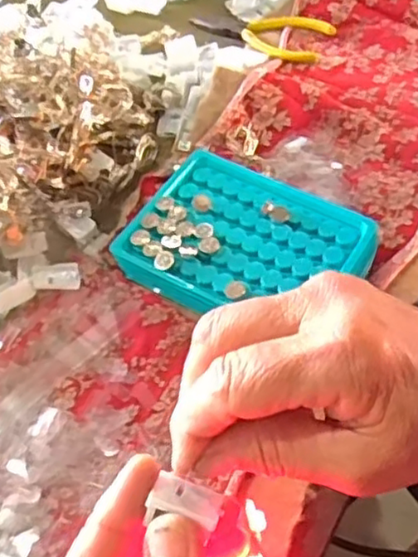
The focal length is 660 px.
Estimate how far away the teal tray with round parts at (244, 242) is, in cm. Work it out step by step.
Edges: (157, 191), (365, 276)
True size parallel to the image plane ≈ 13.8 cm
Apparent size = √((365 - 157)² + (276 - 191)²) = 225 px
Depth = focal length × true size / apparent size = 660 × 13.8 / 225 = 40.5 cm
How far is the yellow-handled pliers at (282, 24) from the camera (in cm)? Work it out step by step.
Edges: (252, 20), (334, 35)
True size parallel to the image plane ≈ 7.0 cm
Apparent size = √((334 - 252)² + (35 - 20)²) = 83 px
Depth = focal length × true size / apparent size = 660 × 7.0 / 83 = 55.7 cm
